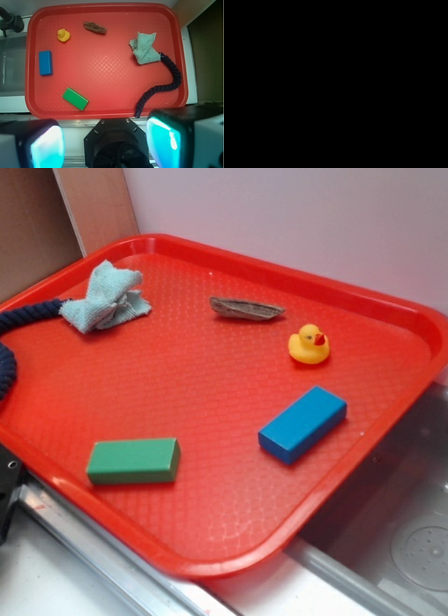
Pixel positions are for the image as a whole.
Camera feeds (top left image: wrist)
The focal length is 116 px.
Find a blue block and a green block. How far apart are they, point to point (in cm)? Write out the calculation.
Blue block: pixel (46, 63), depth: about 29.3 cm
Green block: pixel (75, 98), depth: about 28.9 cm
Difference across the image: about 12.0 cm
Depth difference = 29.3 - 28.9 = 0.4 cm
Total distance = sqrt(difference across the image^2 + depth difference^2) = sqrt(12.0^2 + 0.4^2) = 12.0 cm
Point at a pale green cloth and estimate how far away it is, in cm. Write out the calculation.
Pixel: (144, 48)
Opposite edges: (141, 33), (147, 63)
Span in the image = sqrt((147 - 141)^2 + (63 - 33)^2) = 31 px
Physical span: about 7.5 cm
Distance = focal length * physical span / span in the image = 116 * 7.5 / 31 = 28.1 cm
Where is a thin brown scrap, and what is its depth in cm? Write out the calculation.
Pixel: (95, 27)
Opposite edges: (83, 23), (106, 31)
Span in the image = sqrt((106 - 83)^2 + (31 - 23)^2) = 24 px
Physical span: about 6.8 cm
Distance = focal length * physical span / span in the image = 116 * 6.8 / 24 = 32.9 cm
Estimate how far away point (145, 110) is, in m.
0.292
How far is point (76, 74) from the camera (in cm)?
30.3
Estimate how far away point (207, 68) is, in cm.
27.7
